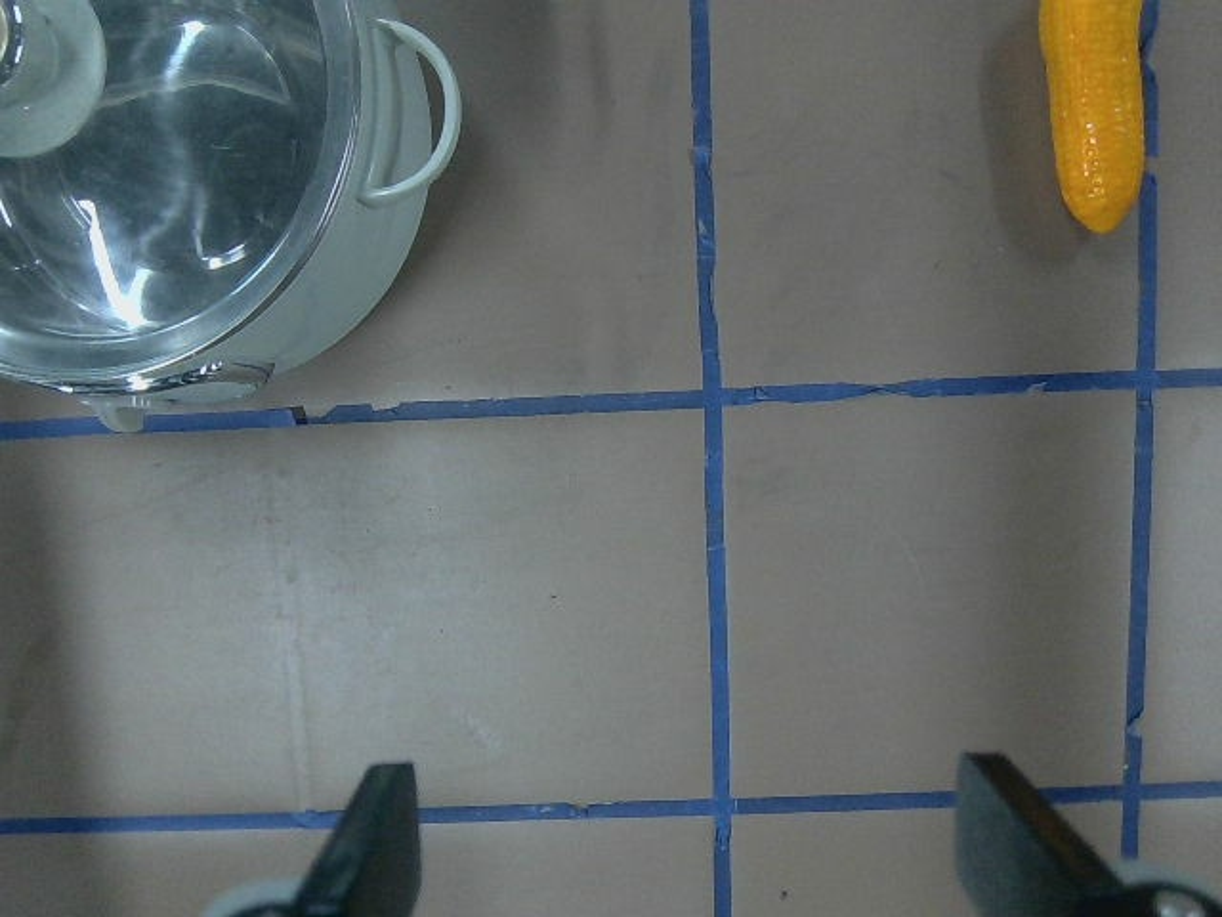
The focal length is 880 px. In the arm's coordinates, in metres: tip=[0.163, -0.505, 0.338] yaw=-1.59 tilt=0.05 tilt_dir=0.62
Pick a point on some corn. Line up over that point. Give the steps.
Corn: at (1089, 37)
Where the gripper would land: (657, 530)
Gap right in the picture: about 0.213 m
Gap up in the picture: about 0.246 m
Picture right, in the arm's axes = (cos(yaw), sin(yaw)) = (cos(-1.59), sin(-1.59)) = (-0.019, -1.000)
Picture up, in the arm's axes = (-sin(yaw), cos(yaw)) = (1.000, -0.019)
Move = gap right * picture right + gap up * picture up = 0.213 * (-0.019, -1.000) + 0.246 * (1.000, -0.019) = (0.242, -0.218) m
Target = tip + move = (0.163, -0.505) + (0.242, -0.218) = (0.405, -0.723) m
Length of the move = sqrt(0.242^2 + (-0.218)^2) = 0.326 m
Lined up before moving (within 0.02 m)? 0.326 >= 0.02, so no
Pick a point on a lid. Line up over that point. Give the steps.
Lid: at (159, 218)
Where the gripper would land: (657, 530)
Gap right in the picture: about -0.229 m
Gap up in the picture: about 0.160 m
Picture right, in the arm's axes = (cos(yaw), sin(yaw)) = (cos(-1.59), sin(-1.59)) = (-0.019, -1.000)
Picture up, in the arm's axes = (-sin(yaw), cos(yaw)) = (1.000, -0.019)
Move = gap right * picture right + gap up * picture up = -0.229 * (-0.019, -1.000) + 0.160 * (1.000, -0.019) = (0.164, 0.226) m
Target = tip + move = (0.163, -0.505) + (0.164, 0.226) = (0.327, -0.279) m
Length of the move = sqrt(0.164^2 + 0.226^2) = 0.279 m
Lined up before moving (within 0.02 m)? 0.279 >= 0.02, so no
